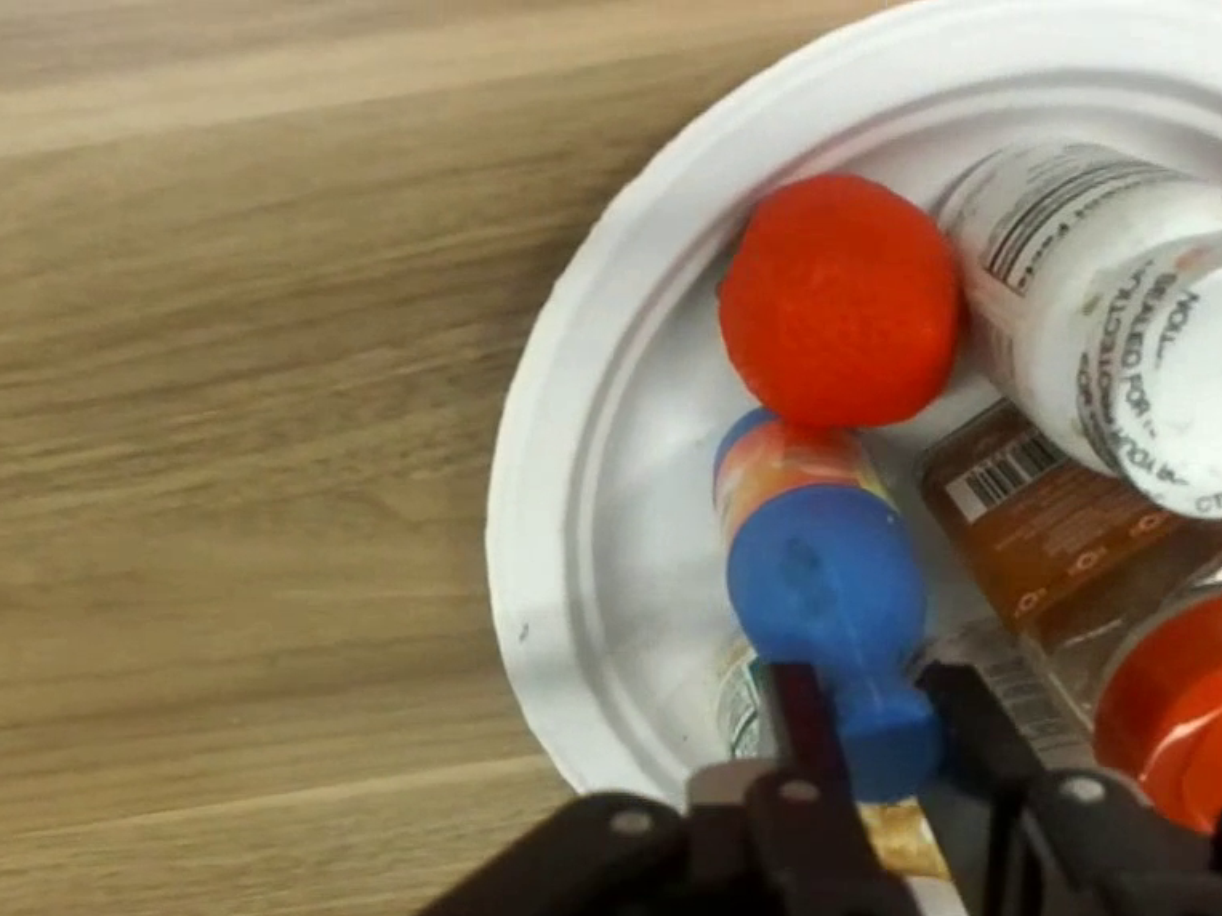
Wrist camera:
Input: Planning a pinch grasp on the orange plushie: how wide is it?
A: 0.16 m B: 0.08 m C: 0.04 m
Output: C
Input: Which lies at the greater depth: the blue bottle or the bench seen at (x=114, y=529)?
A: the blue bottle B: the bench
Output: B
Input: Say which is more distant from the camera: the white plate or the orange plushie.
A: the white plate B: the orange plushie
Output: A
